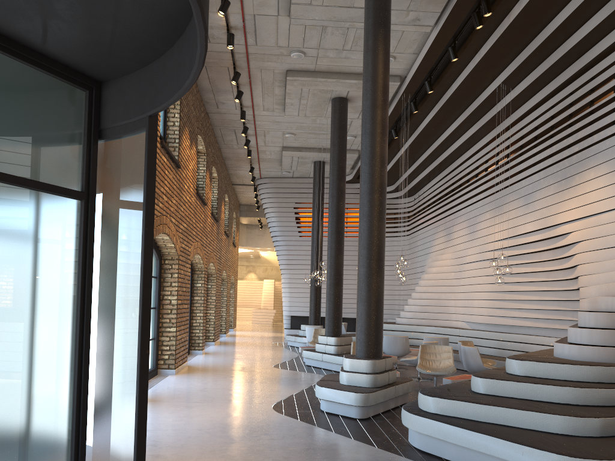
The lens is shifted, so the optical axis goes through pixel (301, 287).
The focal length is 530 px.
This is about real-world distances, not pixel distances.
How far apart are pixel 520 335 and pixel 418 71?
572cm

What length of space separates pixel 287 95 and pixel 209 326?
7782mm

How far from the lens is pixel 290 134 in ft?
48.4

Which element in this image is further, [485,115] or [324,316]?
[324,316]

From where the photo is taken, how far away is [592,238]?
25.9 ft

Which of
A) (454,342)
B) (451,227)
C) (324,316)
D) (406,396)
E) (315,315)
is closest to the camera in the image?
(406,396)

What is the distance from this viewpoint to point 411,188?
17.9m

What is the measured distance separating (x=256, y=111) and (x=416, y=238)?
7.36m

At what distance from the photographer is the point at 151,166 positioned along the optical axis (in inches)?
114

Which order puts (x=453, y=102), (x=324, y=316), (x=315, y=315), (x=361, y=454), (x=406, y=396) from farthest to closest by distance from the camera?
(x=324, y=316) > (x=315, y=315) > (x=453, y=102) > (x=406, y=396) > (x=361, y=454)

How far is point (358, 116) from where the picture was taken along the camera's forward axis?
42.3 feet

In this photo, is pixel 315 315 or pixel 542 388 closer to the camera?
pixel 542 388

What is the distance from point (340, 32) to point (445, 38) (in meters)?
1.77

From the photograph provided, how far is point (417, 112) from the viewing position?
12374mm

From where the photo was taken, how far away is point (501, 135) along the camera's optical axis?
1161 centimetres

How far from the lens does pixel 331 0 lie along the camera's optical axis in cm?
799

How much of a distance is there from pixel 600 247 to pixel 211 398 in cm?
607

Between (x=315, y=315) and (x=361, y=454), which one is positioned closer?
(x=361, y=454)

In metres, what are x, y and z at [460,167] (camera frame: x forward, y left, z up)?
(14.10, -4.23, 3.20)

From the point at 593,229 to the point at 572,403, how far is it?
3929mm

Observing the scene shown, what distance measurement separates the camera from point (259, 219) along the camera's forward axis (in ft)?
97.5

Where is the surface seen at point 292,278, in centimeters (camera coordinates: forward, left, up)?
(2043, 35, 35)

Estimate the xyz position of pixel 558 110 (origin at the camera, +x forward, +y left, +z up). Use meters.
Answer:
(9.11, -4.42, 3.06)
